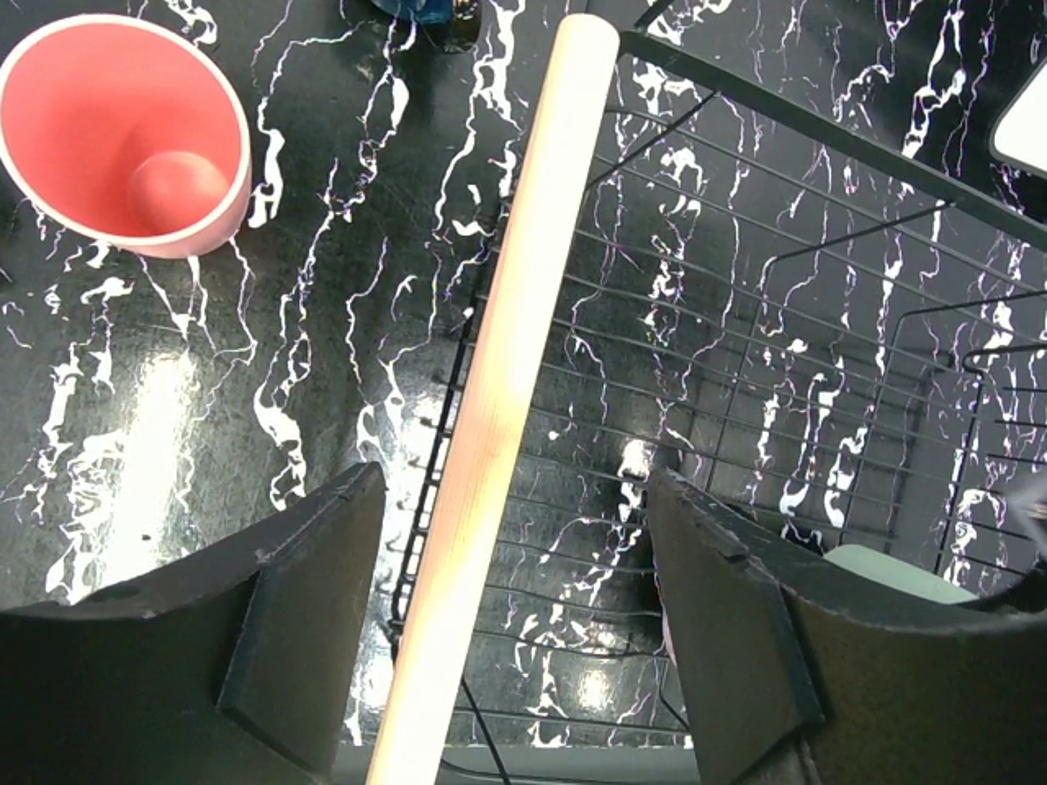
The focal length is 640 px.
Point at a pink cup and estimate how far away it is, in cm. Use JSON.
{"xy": [123, 139], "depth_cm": 28.2}
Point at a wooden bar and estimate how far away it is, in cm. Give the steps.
Pixel: (491, 409)
Edges: (463, 395), (528, 412)
Apparent span = √((528 − 463)² + (412 − 395)²) = 67 px
True span ≈ 1.9 cm
Depth = focal length × true span ÷ apparent span = 640 × 1.9 ÷ 67 = 18.1 cm
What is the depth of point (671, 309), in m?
0.41
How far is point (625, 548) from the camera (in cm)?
41.2
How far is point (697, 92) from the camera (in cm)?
40.9
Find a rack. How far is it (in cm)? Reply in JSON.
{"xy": [769, 327], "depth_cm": 43.7}
